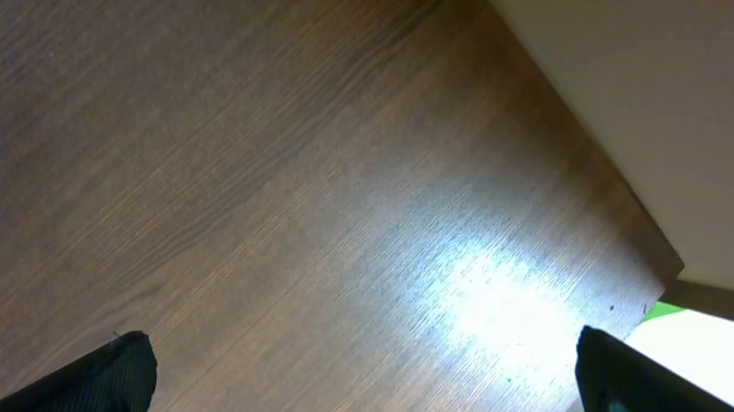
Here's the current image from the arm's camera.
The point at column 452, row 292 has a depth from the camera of thirty-nine centimetres.
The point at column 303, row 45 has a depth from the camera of thirty-four centimetres.
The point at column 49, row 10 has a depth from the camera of twenty-eight centimetres.
